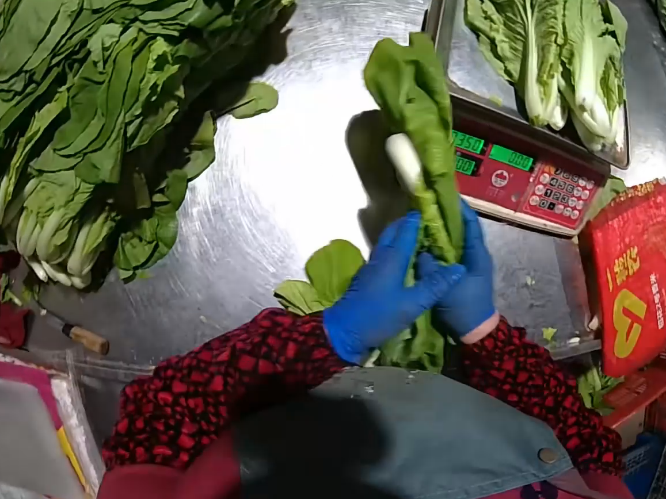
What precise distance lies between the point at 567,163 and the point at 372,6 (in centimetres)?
39.8

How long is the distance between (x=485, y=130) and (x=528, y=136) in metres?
0.062

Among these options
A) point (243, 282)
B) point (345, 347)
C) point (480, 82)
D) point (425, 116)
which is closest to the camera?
point (345, 347)

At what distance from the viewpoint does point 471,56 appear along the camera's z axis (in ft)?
1.232

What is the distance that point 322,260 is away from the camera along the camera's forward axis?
44.2cm

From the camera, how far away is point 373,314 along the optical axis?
270mm

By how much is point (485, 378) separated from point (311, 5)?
0.589 metres

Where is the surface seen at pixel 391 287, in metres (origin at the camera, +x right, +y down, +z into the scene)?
(0.046, 0.030, 0.277)

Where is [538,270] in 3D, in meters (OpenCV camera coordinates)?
(0.311, 0.035, 0.473)

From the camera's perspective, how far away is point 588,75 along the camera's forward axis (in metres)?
0.309

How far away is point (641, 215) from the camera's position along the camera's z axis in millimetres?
472

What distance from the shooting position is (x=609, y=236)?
45.3 cm

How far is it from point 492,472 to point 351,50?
545 millimetres

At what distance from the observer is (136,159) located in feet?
1.192

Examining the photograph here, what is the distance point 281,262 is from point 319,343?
0.665 ft

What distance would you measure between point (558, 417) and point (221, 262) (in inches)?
17.60

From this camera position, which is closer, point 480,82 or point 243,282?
point 480,82

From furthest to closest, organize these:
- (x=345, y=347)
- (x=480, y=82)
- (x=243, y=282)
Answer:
(x=243, y=282)
(x=480, y=82)
(x=345, y=347)

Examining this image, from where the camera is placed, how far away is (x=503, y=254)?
0.472 m

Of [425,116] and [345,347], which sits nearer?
[345,347]

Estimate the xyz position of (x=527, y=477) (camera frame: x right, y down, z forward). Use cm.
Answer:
(13.0, 16.4, 18.3)

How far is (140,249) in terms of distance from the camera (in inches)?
17.37
